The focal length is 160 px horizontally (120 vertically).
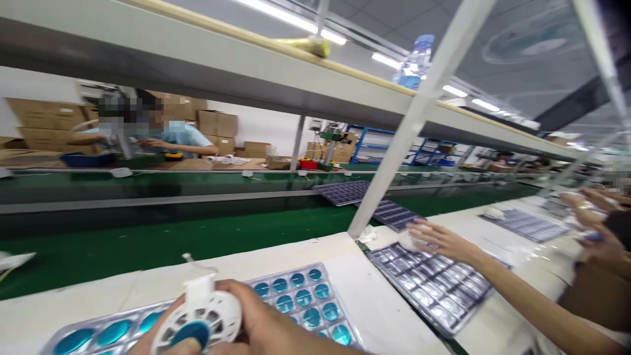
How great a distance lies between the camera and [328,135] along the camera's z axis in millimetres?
1076

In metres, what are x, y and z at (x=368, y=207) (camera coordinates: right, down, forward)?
(0.141, 0.104, 0.411)

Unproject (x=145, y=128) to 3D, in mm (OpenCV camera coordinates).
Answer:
(-1010, -389, 921)

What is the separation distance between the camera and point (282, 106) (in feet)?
2.632

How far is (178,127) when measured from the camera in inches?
43.67

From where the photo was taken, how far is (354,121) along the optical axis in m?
0.868

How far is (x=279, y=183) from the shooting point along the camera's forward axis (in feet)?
3.650

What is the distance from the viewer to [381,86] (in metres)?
0.261

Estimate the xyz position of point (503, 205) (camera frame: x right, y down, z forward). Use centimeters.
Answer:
(122.1, 24.1, 99.8)

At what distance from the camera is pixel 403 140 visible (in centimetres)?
32.5

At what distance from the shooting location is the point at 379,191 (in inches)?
15.14

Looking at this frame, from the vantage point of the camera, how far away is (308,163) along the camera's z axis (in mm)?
1077

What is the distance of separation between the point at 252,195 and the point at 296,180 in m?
0.501

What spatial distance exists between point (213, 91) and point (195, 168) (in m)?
0.543
